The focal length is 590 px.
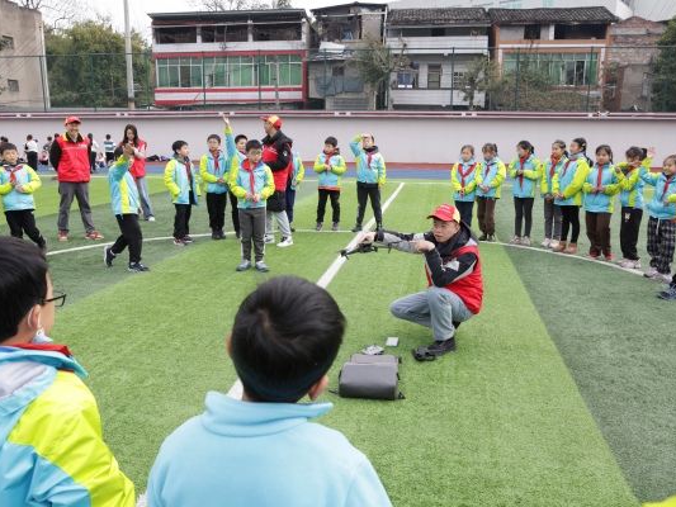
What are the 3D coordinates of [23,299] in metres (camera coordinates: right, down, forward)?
(-1.03, 0.15, 1.92)

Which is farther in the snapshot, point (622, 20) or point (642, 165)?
point (622, 20)

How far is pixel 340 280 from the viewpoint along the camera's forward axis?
340 inches

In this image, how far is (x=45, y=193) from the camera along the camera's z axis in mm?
19484

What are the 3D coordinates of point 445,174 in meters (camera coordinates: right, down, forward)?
(4.96, -3.65, 27.13)

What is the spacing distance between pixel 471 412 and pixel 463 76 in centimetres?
2939

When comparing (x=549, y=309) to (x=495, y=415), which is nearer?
(x=495, y=415)

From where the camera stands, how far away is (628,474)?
153 inches

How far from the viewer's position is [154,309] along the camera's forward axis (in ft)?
23.5

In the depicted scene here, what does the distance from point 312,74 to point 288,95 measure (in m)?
2.52

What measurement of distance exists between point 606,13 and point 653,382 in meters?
47.5

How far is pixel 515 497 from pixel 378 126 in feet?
89.8

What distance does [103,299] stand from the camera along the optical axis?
7.55 metres

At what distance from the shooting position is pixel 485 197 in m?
12.0

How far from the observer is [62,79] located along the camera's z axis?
32260 mm

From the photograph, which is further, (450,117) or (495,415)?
(450,117)

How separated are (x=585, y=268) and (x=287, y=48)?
4246 centimetres

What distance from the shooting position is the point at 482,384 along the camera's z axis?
17.1 feet

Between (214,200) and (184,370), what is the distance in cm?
665

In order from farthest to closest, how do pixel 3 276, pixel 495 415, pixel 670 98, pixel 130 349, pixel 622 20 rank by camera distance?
1. pixel 622 20
2. pixel 670 98
3. pixel 130 349
4. pixel 495 415
5. pixel 3 276

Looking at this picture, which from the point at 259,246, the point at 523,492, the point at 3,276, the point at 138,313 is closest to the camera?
the point at 3,276

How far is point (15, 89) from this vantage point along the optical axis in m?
31.8

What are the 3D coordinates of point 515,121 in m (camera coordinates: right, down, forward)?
(8.53, -6.37, 28.37)
